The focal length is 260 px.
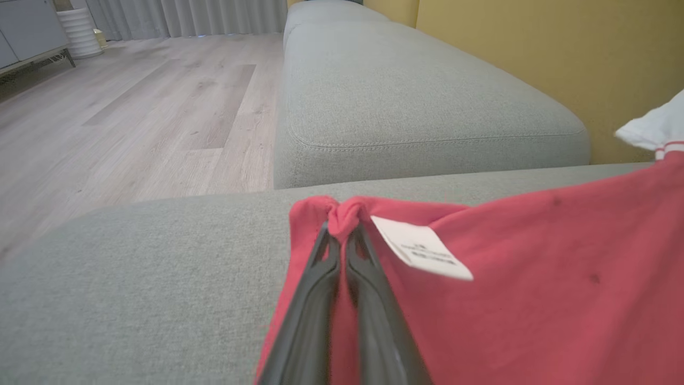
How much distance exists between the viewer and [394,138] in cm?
38.8

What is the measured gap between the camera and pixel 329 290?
2.91 inches

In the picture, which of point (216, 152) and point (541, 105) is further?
point (216, 152)

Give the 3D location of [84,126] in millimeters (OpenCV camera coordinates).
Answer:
(-1196, -362, 1163)

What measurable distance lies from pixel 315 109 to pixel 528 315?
0.388 m

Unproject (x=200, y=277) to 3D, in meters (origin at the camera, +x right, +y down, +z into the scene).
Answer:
(-0.093, 0.048, 0.170)

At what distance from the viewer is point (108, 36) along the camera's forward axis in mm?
2698

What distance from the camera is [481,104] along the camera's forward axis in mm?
435

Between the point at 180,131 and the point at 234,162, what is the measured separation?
1.290ft

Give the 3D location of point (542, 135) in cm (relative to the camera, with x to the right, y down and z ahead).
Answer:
(32.5, -11.2, 41.3)

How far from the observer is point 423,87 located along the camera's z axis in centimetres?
46.4

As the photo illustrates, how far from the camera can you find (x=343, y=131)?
388mm

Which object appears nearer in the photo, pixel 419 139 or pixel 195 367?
pixel 195 367

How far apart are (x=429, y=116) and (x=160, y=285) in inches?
15.72

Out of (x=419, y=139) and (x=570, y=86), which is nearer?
(x=419, y=139)

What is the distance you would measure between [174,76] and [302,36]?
1.300 meters

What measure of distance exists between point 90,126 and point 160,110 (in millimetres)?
305

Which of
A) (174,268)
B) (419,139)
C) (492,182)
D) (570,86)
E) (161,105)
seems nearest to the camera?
(174,268)

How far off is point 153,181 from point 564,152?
1083 mm

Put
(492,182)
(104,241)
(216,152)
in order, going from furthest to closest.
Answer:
(216,152), (492,182), (104,241)

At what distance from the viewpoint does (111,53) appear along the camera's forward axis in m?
2.266

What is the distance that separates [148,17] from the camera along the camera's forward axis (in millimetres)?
2659

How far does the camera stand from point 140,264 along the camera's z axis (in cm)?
18.1
